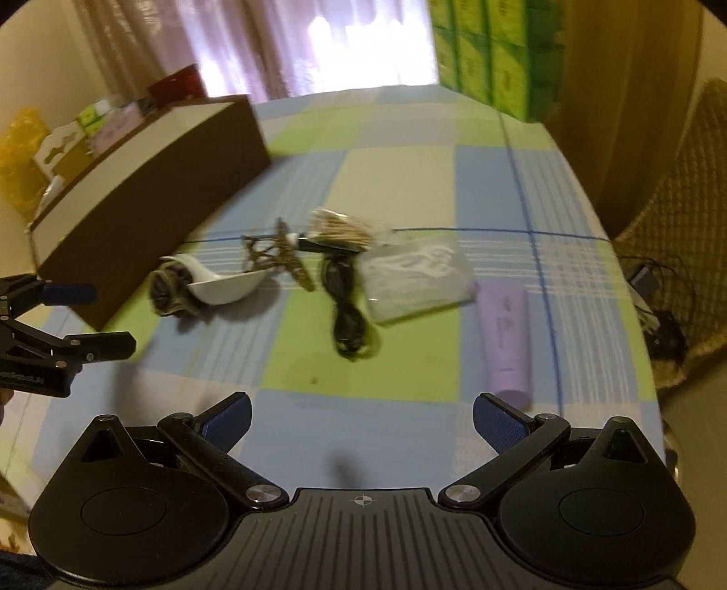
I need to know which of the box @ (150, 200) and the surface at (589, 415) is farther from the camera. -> box @ (150, 200)
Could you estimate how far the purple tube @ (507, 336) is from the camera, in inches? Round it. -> 9
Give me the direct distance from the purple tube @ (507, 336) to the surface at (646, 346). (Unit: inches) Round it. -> 6
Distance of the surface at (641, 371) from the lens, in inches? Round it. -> 8
